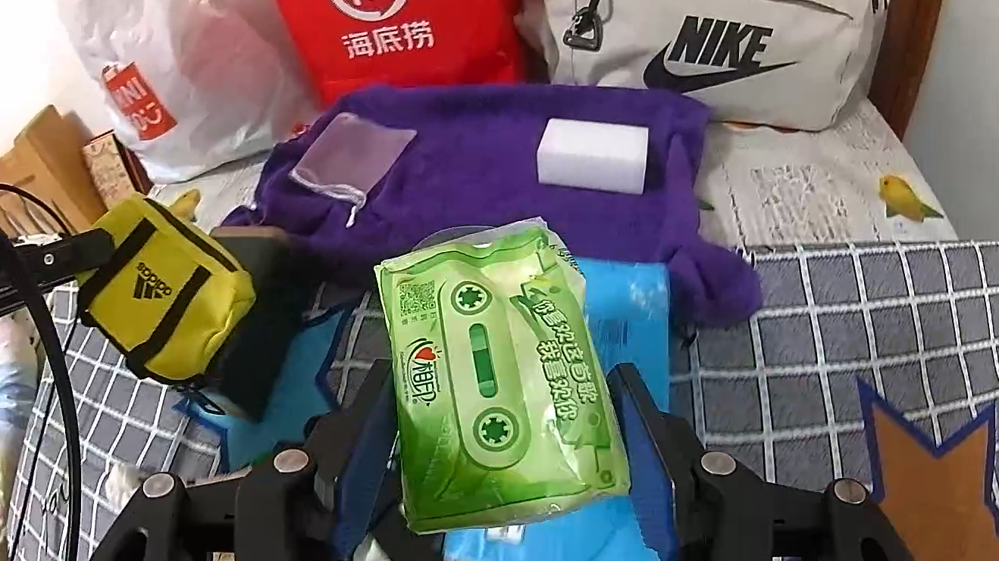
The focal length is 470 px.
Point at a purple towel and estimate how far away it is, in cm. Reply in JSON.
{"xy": [495, 191], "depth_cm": 36.3}
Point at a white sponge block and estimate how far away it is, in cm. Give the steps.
Location: (593, 155)
Edge pixels: (537, 149), (647, 161)
Size in pixels = √((647 − 537)² + (161 − 149)²) = 111 px
Actual size ≈ 8.0 cm
Distance from the camera = focal length × actual size / size in pixels = 470 × 8.0 / 111 = 33.9 cm
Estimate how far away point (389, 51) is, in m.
0.409
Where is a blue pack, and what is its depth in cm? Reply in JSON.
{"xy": [627, 298], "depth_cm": 21.8}
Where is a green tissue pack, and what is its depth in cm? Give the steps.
Location: (502, 382)
Edge pixels: (394, 387), (599, 363)
Size in pixels = √((599 − 394)² + (387 − 363)²) = 206 px
Actual size ≈ 4.7 cm
Distance from the camera = focal length × actual size / size in pixels = 470 × 4.7 / 206 = 10.7 cm
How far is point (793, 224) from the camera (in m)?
0.303
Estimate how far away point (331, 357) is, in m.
0.289
